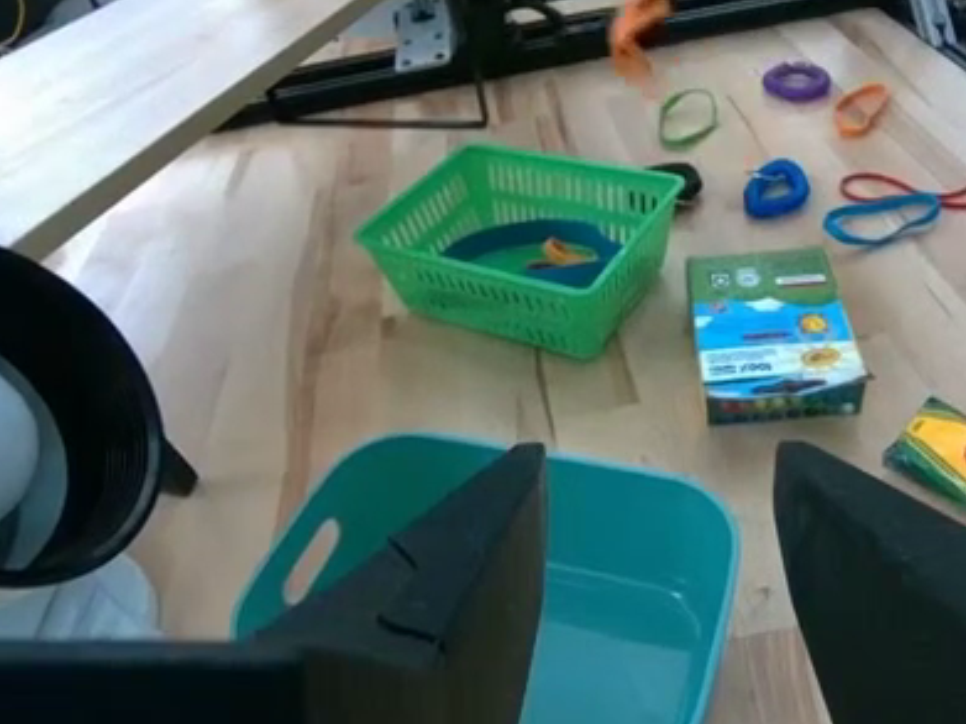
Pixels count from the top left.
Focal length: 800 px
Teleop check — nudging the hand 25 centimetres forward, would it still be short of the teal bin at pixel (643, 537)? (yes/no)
no
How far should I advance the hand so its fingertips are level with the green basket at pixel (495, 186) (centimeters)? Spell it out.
forty-one centimetres
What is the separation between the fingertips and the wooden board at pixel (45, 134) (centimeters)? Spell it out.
thirty-nine centimetres
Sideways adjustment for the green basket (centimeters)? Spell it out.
left: seven centimetres
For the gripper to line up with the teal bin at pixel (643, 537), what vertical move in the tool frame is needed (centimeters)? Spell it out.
down: eleven centimetres
